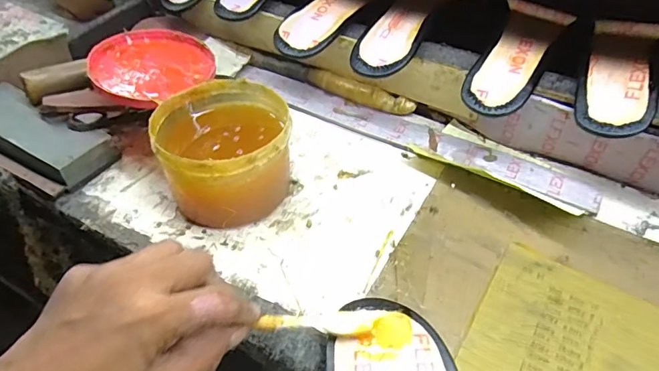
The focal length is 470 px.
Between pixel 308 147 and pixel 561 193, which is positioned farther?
pixel 308 147

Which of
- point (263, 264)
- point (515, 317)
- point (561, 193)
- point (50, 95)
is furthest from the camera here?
point (50, 95)

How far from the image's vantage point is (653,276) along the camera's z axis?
15.09 inches

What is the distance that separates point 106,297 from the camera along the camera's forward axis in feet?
0.852

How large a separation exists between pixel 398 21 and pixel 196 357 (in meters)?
0.392

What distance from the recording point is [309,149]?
1.654ft

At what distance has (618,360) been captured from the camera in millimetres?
334

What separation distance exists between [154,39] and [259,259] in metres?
0.279

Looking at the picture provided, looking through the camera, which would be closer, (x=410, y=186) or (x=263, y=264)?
(x=263, y=264)

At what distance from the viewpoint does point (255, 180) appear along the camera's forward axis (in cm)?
39.9

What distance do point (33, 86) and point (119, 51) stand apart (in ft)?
0.319

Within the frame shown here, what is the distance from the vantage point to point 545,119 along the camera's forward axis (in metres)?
0.453

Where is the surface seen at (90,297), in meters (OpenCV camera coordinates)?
(-0.133, 0.062, 0.260)

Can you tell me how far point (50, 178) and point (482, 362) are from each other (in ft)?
1.380

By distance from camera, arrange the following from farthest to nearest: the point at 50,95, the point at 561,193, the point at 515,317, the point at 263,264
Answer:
the point at 50,95 → the point at 561,193 → the point at 263,264 → the point at 515,317

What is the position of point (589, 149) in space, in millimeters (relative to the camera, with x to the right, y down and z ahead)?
(252, -35, 452)

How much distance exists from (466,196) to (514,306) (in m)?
0.117

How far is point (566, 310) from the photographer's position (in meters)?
0.361

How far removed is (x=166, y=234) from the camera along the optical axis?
425mm

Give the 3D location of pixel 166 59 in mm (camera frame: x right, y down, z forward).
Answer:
(-168, -129, 480)

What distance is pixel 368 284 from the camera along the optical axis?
382mm

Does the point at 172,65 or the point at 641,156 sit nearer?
the point at 641,156

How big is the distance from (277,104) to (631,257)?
0.335 m
